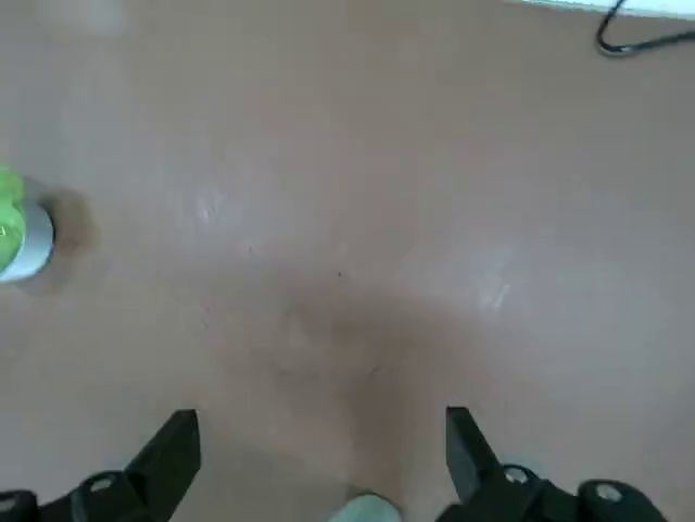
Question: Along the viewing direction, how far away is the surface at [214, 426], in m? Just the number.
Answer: 0.446

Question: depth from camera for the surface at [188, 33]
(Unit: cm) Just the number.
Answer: 50.6

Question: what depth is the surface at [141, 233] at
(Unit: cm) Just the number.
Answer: 49.7

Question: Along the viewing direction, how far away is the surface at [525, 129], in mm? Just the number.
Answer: 386

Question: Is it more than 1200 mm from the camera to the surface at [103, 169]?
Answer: No.

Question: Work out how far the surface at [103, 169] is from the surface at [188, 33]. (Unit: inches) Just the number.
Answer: 7.8

